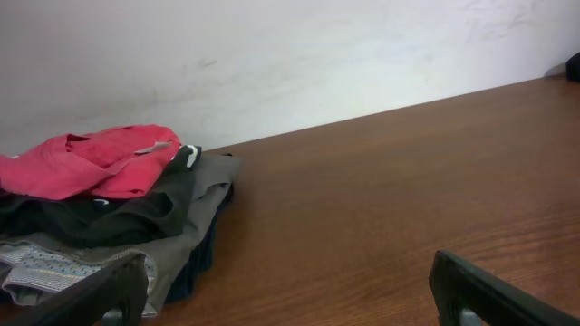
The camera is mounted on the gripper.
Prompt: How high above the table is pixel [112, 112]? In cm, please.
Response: roughly 11.4 centimeters

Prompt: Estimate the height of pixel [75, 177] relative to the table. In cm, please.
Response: roughly 13.1 centimeters

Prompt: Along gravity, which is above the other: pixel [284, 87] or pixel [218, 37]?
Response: pixel [218, 37]

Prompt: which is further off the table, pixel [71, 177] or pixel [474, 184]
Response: pixel [71, 177]

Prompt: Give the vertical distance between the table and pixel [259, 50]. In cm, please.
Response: roughly 17.0 centimeters

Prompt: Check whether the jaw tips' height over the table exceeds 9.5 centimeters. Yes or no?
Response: yes

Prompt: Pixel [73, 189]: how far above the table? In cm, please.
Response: roughly 12.3 centimeters

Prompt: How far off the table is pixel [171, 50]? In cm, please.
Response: roughly 19.9 centimeters

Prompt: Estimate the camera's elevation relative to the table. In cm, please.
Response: roughly 24.8 centimeters

